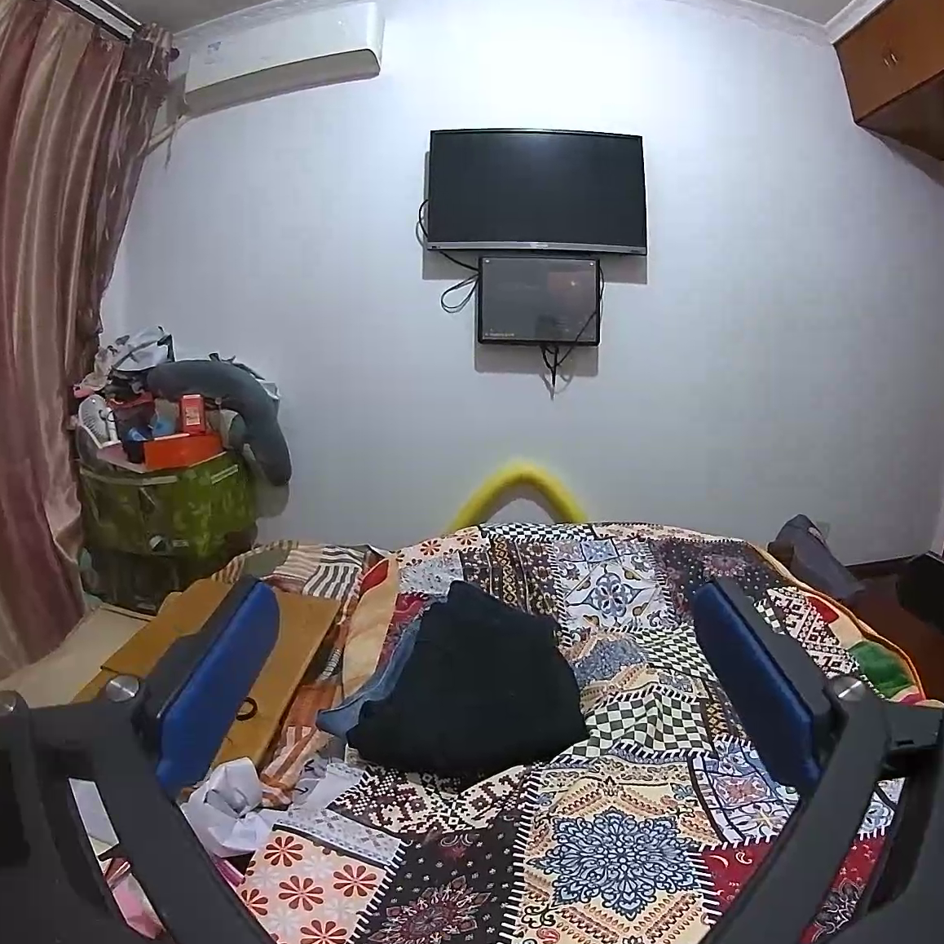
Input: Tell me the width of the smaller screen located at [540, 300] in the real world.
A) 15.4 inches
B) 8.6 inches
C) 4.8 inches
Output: A) 15.4 inches
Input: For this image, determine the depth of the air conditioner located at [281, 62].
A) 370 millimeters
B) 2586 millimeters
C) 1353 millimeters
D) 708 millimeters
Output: C) 1353 millimeters
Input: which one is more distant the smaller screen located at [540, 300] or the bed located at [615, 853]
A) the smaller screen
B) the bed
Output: A) the smaller screen
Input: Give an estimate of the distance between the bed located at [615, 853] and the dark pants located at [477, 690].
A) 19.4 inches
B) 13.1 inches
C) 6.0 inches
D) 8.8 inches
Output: B) 13.1 inches
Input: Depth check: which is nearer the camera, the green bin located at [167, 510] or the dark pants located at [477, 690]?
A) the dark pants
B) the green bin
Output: A) the dark pants
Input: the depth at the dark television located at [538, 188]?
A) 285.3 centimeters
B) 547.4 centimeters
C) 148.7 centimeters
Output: C) 148.7 centimeters
